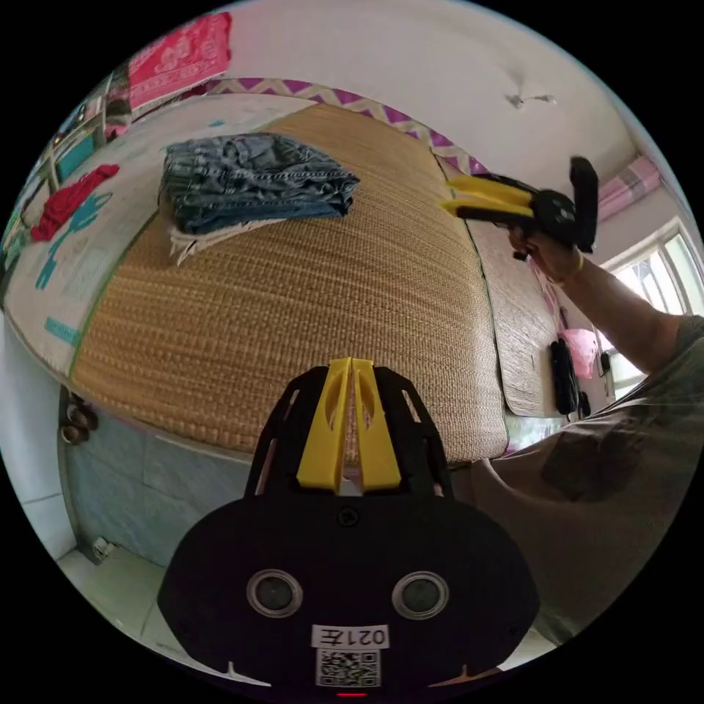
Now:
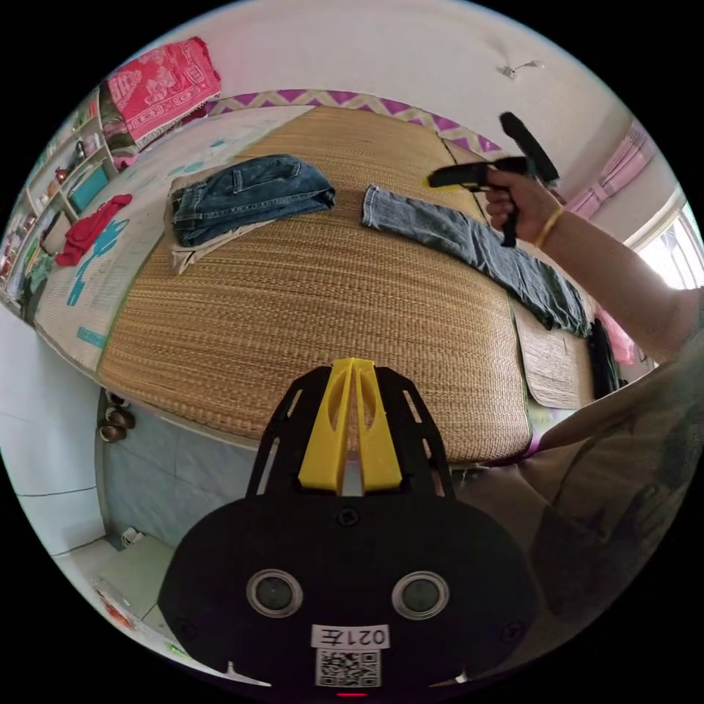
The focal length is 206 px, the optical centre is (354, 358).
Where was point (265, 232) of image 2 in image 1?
[276, 231]
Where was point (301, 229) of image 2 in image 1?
[315, 234]
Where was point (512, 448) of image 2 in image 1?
[492, 451]
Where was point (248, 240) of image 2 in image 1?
[258, 237]
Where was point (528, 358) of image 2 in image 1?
[505, 374]
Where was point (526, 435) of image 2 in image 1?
[505, 439]
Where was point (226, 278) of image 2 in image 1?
[235, 277]
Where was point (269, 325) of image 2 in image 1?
[288, 337]
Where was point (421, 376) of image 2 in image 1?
[427, 391]
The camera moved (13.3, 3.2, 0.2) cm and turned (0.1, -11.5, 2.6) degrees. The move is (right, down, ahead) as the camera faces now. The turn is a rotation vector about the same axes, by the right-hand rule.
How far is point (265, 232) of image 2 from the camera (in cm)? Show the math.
Same point in image 1: (276, 231)
Lens distortion: too large to triangulate
Depth ~ 49.4 cm
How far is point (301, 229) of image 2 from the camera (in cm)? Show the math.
Same point in image 1: (315, 234)
Lens distortion: too large to triangulate
Depth ~ 51.4 cm
